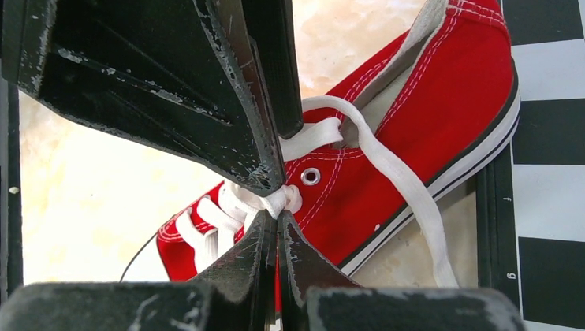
The distance from the camera to the spot at pixel (64, 79) is 4 inches.
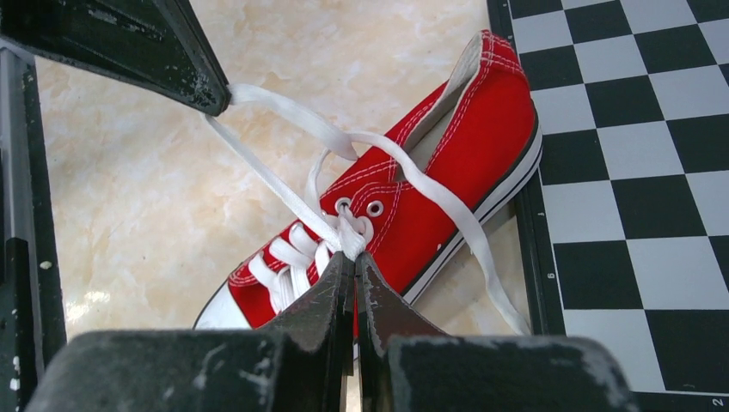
The distance from the camera to the spot at pixel (27, 143) is 17 inches.
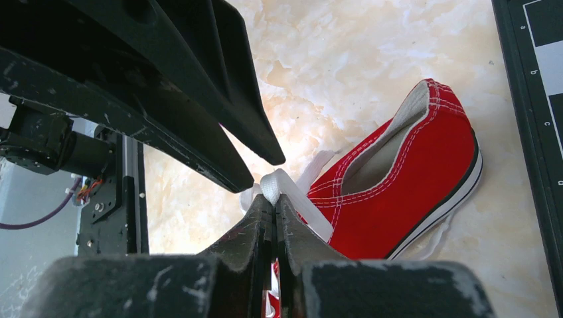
The distance from the camera to the spot at pixel (492, 154) is 8 inches.
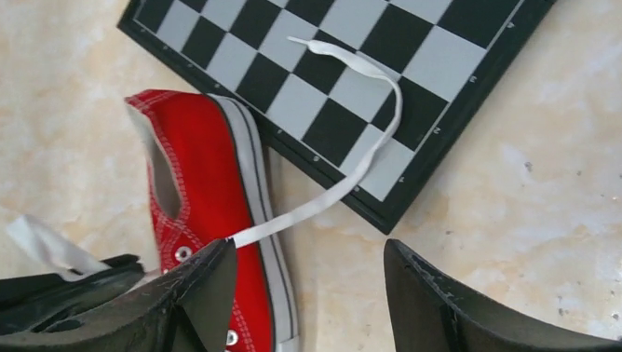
The distance from the camera to the spot at pixel (249, 87) is 12 inches.
